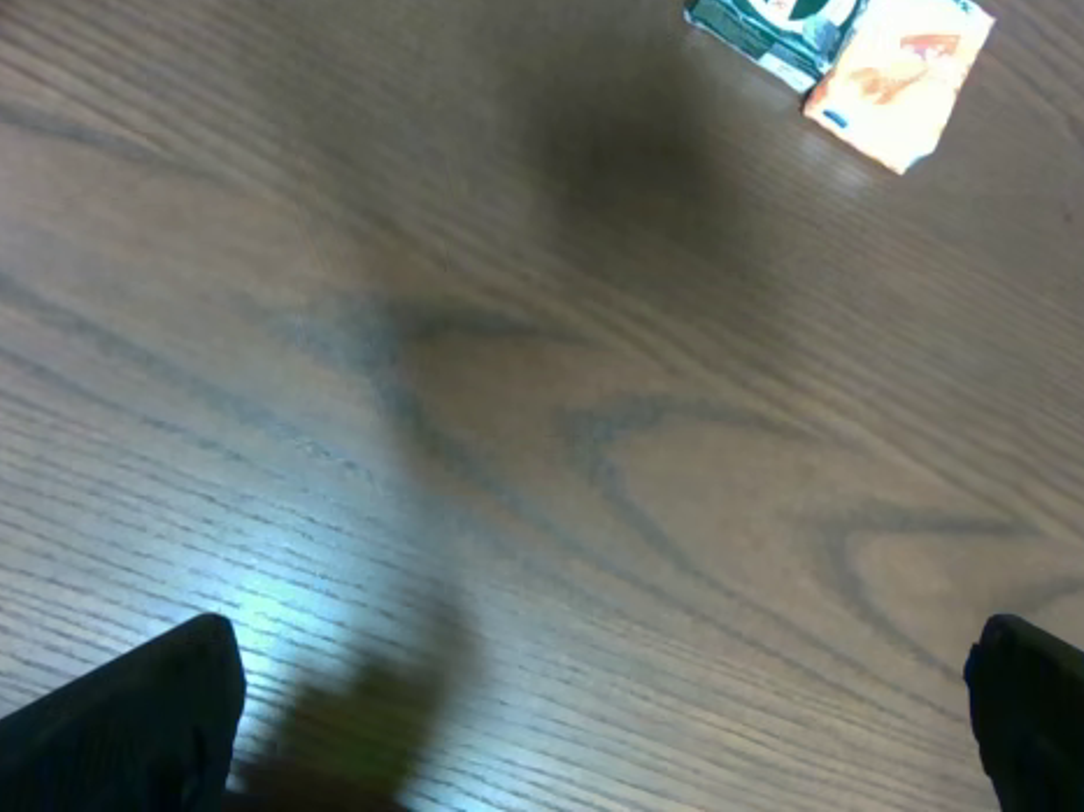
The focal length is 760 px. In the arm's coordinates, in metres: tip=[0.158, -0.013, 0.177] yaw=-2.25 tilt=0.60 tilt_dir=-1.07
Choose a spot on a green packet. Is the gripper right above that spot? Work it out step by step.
Green packet: at (775, 12)
Where the gripper would land: (467, 533)
Offset right in the picture ≈ 0.111 m
Offset up in the picture ≈ 0.199 m
Picture right, in the arm's axes = (cos(yaw), sin(yaw)) = (cos(-2.25), sin(-2.25)) = (-0.628, -0.778)
Picture up, in the arm's axes = (-sin(yaw), cos(yaw)) = (0.778, -0.628)
Move = offset right × picture right + offset up × picture up = 0.111 × (-0.628, -0.778) + 0.199 × (0.778, -0.628) = (0.085, -0.211) m
Target = tip + move = (0.158, -0.013) + (0.085, -0.211) = (0.243, -0.224) m
Distance to move = √(0.085² + (-0.211)²) = 0.227 m
Lined up (within 0.02 m)? 0.227 ≥ 0.02, so no
